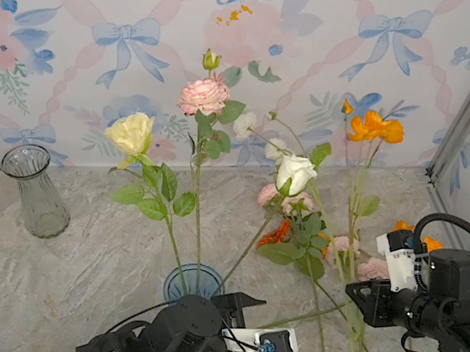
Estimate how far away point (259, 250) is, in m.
1.048
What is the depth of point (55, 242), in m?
1.085
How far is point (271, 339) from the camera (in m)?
0.548
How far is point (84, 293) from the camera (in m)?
1.001
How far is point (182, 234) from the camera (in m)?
1.103
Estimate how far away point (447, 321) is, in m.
0.590
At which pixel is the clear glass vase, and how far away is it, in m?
(30, 164), 1.000 m
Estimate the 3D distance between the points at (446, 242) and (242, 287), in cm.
50.8
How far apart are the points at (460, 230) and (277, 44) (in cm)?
66.7
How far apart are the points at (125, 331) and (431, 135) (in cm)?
100.6
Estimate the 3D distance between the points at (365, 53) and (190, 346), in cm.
81.7
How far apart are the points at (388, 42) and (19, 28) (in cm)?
78.1
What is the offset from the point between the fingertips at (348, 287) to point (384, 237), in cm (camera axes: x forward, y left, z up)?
-7.5, -2.9, 8.9
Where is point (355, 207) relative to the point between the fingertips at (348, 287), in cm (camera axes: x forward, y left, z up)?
4.4, -2.8, 13.8
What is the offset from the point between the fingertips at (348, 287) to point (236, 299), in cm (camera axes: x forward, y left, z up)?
-17.2, 21.1, 1.0
